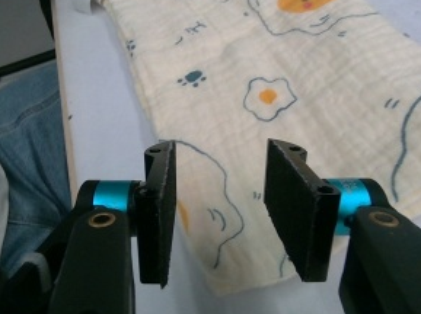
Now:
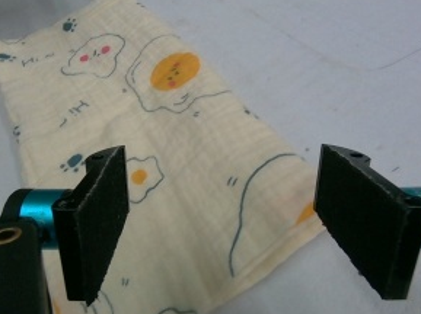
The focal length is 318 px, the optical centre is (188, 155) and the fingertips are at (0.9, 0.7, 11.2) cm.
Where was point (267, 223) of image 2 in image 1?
out of view
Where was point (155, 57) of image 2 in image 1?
out of view
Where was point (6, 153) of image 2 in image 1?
[117, 67]
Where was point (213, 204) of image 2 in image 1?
[364, 126]
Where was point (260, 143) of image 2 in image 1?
out of view
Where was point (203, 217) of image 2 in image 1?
[350, 139]
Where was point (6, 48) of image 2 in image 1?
out of view
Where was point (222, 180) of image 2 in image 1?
[377, 102]
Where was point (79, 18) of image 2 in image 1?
out of view
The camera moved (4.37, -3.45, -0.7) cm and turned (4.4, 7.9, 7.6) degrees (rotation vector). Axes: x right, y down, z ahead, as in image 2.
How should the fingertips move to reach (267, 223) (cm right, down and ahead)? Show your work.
Match in image 1: out of view, so can't triangulate
Depth: about 13.9 cm
Right of the camera = (x - centre x) * depth / focal length = (267 - 188) * 13.9 / 318 = 3.5 cm
Down from the camera = (y - centre y) * depth / focal length = (223 - 155) * 13.9 / 318 = 3.0 cm
Offset = (right, down, depth) - fingertips = (3.5, 3.0, 13.9) - (0.9, 0.7, 11.2) = (2.6, 2.3, 2.7) cm
Would the fingertips close on that exact spot? no
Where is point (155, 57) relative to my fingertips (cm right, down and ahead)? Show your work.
Match in image 1: out of view, so can't triangulate
Depth: about 22.4 cm
Right of the camera = (x - centre x) * depth / focal length = (155 - 188) * 22.4 / 318 = -2.3 cm
Down from the camera = (y - centre y) * depth / focal length = (57 - 155) * 22.4 / 318 = -6.9 cm
Offset = (right, down, depth) - fingertips = (-2.3, -6.9, 22.4) - (0.9, 0.7, 11.2) = (-3.2, -7.6, 11.2) cm
Would the fingertips close on that exact spot? no
